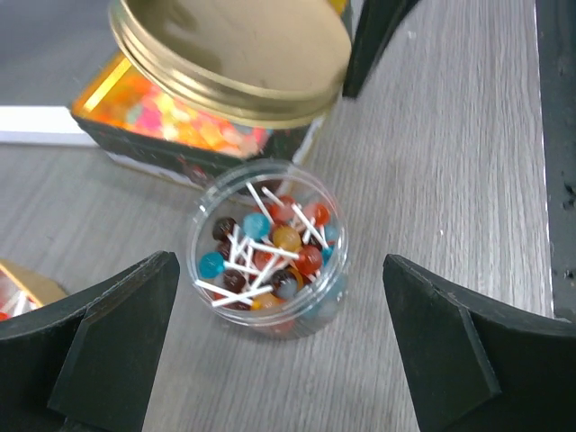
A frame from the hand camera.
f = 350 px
[request] Along the approach vector, what's the offset from the TCP to the gold lid at (x=263, y=63)?
[reply] 2.5 centimeters
[request] State the lateral offset of the gold lid at (x=263, y=63) with respect to the gripper tips.
[reply] left: 0.4 centimeters
